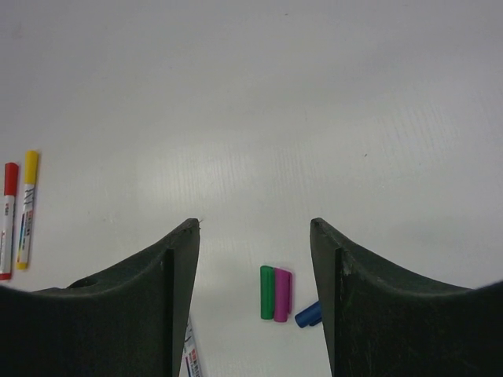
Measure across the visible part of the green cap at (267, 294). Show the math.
Actual size ≈ 4.1 cm
Edge pixels: (267, 266), (267, 319)
Size in the image = 319 − 266 = 53 px
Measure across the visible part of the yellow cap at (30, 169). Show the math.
Actual size ≈ 4.0 cm
Edge pixels: (30, 183), (32, 151)
Size in the image = √((32 − 30)² + (183 − 151)²) = 32 px
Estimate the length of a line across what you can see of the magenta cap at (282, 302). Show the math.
Actual size ≈ 4.0 cm
Edge pixels: (282, 321), (283, 269)
Size in the image = √((283 − 282)² + (321 − 269)²) = 52 px
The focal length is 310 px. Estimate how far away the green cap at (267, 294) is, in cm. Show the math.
Depth = focal length × actual size / size in the image = 310 × 4.1 / 53 = 24.0 cm
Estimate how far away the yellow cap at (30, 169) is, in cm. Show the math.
Depth = focal length × actual size / size in the image = 310 × 4.0 / 32 = 38.8 cm
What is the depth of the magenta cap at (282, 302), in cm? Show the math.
Depth = focal length × actual size / size in the image = 310 × 4.0 / 52 = 23.8 cm
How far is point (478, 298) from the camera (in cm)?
4.1
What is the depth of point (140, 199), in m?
0.317
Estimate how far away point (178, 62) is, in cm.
33.5
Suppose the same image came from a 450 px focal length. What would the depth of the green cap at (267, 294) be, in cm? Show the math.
Depth = focal length × actual size / size in the image = 450 × 4.1 / 53 = 34.8 cm
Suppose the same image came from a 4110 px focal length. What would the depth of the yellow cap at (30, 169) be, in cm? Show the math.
Depth = focal length × actual size / size in the image = 4110 × 4.0 / 32 = 513.8 cm
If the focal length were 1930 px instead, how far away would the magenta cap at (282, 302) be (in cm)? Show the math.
Depth = focal length × actual size / size in the image = 1930 × 4.0 / 52 = 148.5 cm
